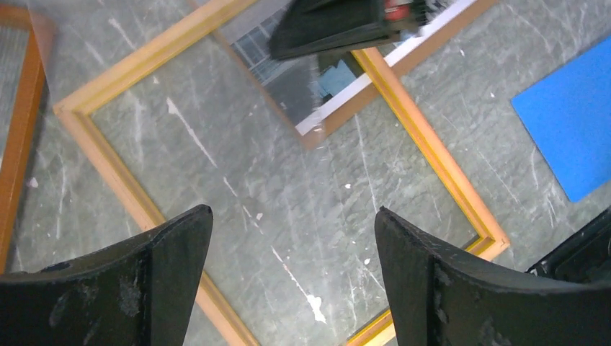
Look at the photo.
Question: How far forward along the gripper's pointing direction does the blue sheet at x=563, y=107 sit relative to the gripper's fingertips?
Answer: Approx. 24.5 centimetres.

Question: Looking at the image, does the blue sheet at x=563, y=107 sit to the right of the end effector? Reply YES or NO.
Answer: YES.

